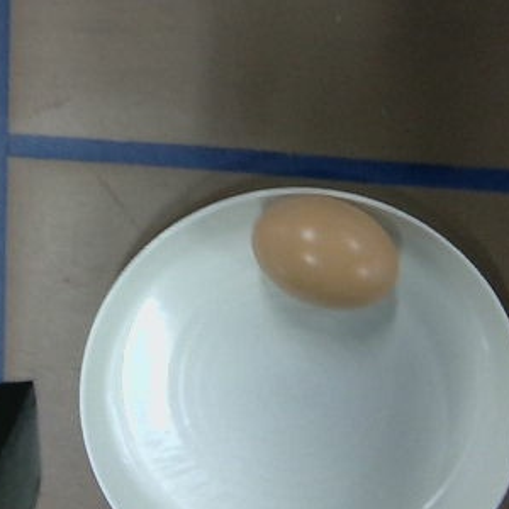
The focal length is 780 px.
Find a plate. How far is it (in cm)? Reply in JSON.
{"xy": [262, 421], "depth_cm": 34.4}
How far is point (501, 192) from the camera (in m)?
0.330
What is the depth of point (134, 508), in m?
0.346
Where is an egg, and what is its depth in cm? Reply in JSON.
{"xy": [321, 248], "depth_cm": 31.9}
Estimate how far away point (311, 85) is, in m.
0.328
